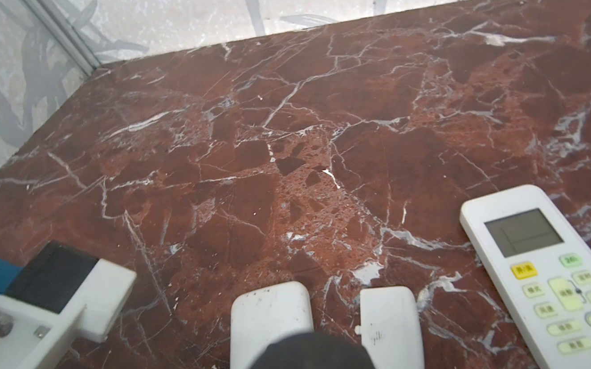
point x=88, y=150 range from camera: 0.430 m
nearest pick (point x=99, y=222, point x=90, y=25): point x=99, y=222
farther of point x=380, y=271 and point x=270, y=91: point x=270, y=91
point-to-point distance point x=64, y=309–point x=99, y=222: 0.210 m
